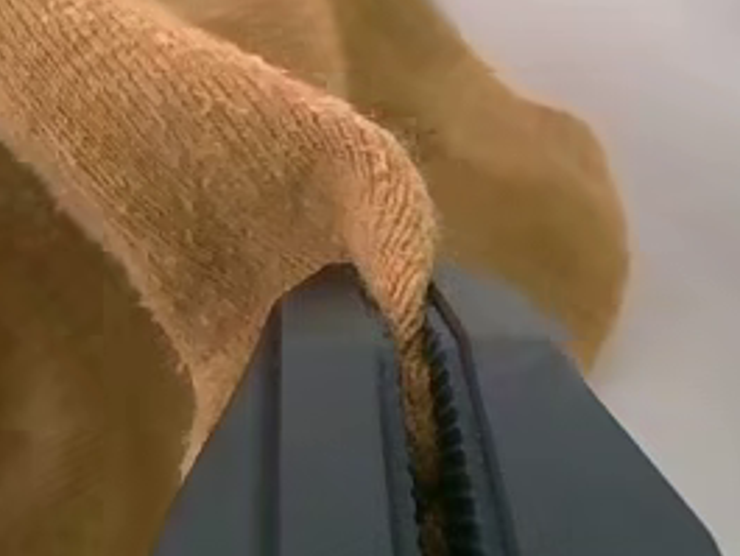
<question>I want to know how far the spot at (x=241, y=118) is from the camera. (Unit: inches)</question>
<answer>That's 4.1 in.</answer>
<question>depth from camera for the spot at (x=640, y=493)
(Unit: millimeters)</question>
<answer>Approximately 69 mm.</answer>
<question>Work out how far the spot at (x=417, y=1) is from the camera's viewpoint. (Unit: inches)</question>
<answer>Roughly 7.9 in from the viewpoint.</answer>
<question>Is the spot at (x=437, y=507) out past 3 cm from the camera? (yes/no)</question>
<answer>Yes</answer>
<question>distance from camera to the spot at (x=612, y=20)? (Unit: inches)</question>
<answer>That's 12.1 in.</answer>
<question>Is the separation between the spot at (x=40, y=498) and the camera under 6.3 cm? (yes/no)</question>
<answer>No</answer>
